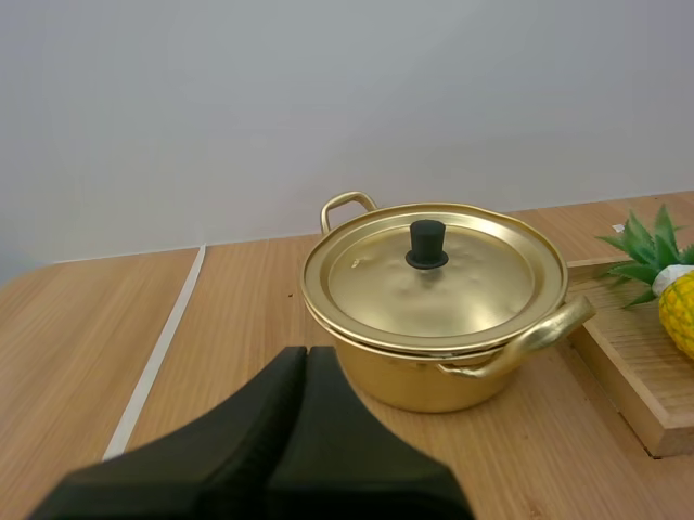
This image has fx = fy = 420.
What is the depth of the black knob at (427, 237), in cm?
27.4
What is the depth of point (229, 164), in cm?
44.5
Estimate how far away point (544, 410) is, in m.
0.263
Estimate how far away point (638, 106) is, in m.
0.441
